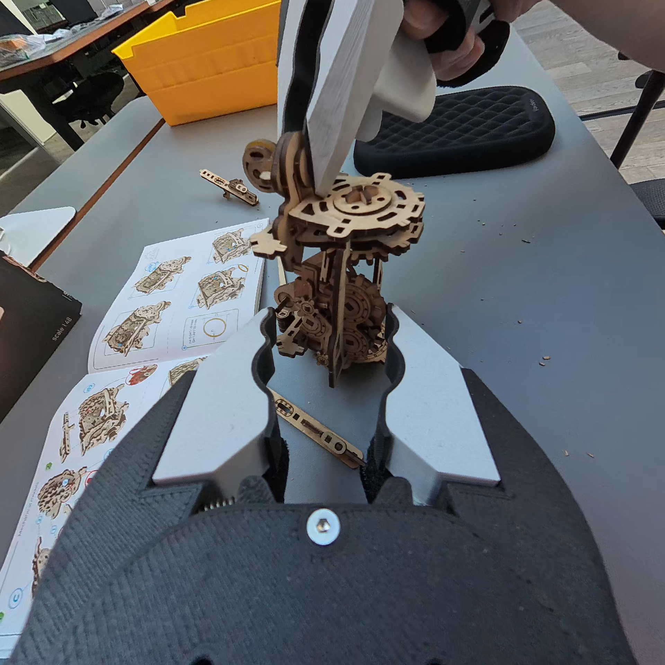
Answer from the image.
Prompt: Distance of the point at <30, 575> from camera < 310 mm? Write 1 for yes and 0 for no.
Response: 1

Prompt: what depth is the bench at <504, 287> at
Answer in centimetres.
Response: Depth: 18.8 cm.

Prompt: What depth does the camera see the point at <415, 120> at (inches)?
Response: Roughly 5.1 in.

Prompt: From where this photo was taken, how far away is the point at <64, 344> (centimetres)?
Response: It's about 24.7 cm away.

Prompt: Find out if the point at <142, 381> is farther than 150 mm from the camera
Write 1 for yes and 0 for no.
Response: 1

